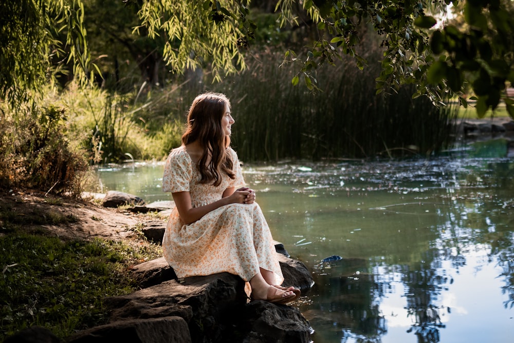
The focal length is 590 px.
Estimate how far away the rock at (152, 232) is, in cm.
406.6
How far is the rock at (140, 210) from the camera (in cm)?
497.3
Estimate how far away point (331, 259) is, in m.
4.000
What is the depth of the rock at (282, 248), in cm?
385.0
